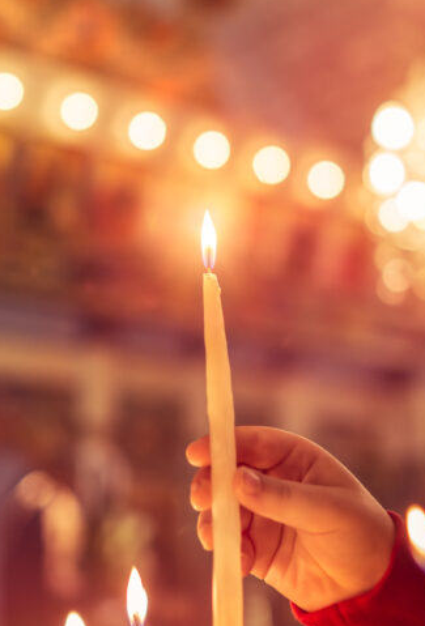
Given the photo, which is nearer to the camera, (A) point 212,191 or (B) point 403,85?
(A) point 212,191

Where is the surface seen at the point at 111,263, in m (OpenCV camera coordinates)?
(-0.61, -0.30, 6.37)

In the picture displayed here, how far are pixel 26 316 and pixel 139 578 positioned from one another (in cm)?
542

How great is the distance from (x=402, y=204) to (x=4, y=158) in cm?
239

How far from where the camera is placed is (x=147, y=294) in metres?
6.52

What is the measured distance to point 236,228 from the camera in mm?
6761

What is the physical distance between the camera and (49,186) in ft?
20.0

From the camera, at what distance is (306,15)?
24.7 ft

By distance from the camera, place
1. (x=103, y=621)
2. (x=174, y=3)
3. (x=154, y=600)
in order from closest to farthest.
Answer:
1. (x=103, y=621)
2. (x=154, y=600)
3. (x=174, y=3)

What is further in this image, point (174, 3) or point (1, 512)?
point (174, 3)

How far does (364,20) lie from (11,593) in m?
4.76

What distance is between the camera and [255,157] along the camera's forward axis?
6611mm

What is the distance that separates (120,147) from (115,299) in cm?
92

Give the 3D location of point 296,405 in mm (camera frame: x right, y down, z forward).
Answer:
(579, 641, 7417)

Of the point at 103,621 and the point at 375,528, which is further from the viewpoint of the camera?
the point at 103,621

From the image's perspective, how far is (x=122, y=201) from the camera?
20.8ft

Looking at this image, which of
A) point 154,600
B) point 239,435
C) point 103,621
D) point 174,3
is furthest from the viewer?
point 174,3

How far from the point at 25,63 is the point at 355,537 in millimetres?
5223

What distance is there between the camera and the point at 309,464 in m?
1.05

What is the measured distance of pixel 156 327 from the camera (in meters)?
6.73

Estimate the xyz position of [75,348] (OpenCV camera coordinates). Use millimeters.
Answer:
(-832, 212, 6390)

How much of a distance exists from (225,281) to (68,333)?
104 centimetres

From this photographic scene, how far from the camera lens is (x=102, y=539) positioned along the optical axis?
5640 millimetres
